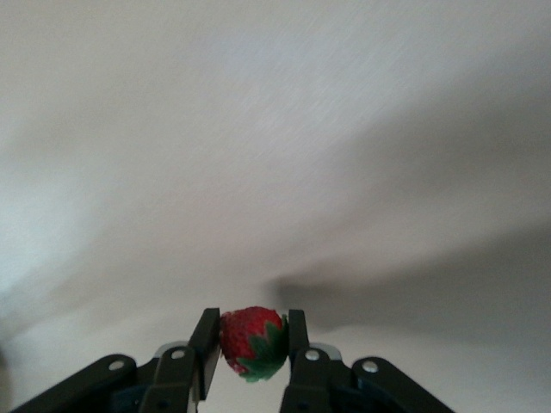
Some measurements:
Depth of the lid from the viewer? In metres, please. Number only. no lid in this image
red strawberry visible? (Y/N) Y
